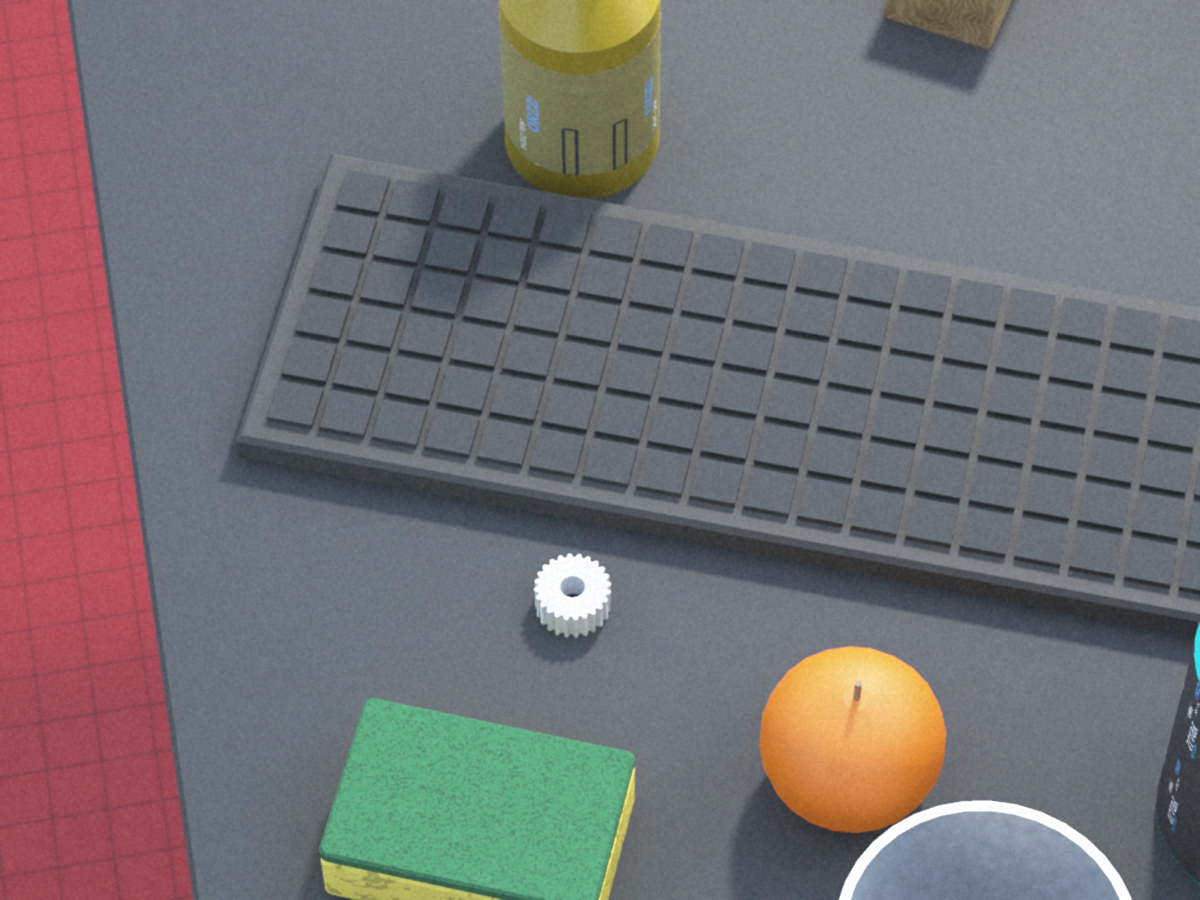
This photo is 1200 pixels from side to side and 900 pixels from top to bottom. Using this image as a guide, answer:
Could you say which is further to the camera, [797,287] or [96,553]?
[96,553]

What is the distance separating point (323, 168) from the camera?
1410 mm

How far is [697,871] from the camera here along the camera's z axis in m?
1.252

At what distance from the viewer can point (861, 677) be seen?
4.028 ft

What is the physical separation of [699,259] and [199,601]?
0.220 m

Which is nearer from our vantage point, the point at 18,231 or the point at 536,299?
the point at 536,299

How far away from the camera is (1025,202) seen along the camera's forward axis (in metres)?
1.399

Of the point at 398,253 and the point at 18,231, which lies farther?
the point at 18,231

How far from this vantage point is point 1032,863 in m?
1.161

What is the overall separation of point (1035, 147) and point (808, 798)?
30.8cm

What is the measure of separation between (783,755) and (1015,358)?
0.640 ft

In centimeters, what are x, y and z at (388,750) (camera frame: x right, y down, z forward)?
(-7.0, 9.9, 124.3)

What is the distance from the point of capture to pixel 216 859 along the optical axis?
1.256 meters

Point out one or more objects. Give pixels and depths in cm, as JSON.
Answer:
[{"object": "gear", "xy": [572, 582], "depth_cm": 130.4}]

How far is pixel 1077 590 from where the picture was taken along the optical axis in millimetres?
1293

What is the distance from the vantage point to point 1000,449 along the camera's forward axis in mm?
1321

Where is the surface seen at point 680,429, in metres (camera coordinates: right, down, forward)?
(0.028, -0.007, 1.326)

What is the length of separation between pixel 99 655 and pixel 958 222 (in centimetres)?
110.5
